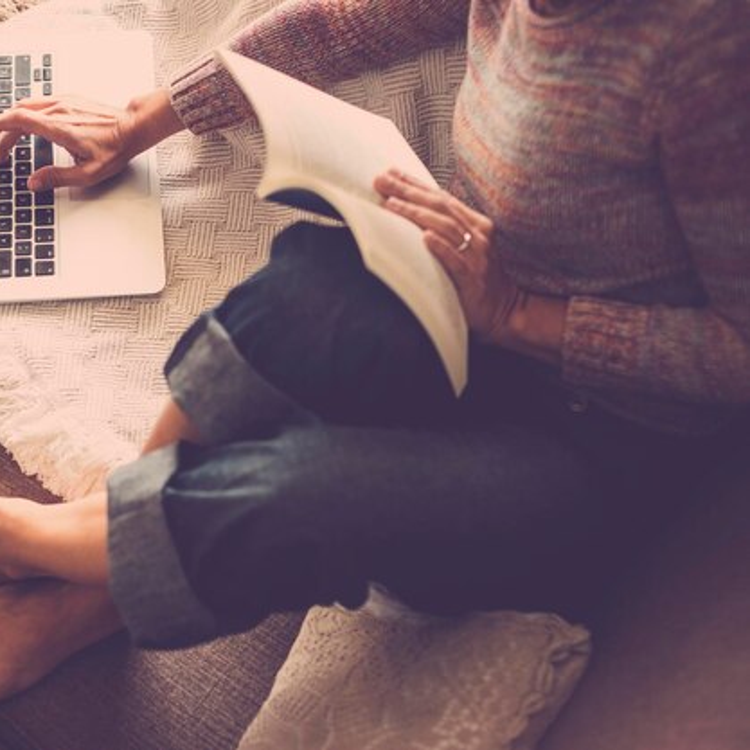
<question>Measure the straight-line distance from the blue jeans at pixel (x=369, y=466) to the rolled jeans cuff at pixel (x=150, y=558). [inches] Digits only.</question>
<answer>8.7</answer>
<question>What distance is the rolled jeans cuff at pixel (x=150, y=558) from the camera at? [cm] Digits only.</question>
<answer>139.3</answer>
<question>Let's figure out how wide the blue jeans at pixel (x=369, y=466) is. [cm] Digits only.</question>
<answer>34.3</answer>
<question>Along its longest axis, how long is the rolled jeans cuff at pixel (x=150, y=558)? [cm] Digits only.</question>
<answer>17.5</answer>
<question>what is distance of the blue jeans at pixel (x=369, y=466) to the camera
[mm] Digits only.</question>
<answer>1361</answer>
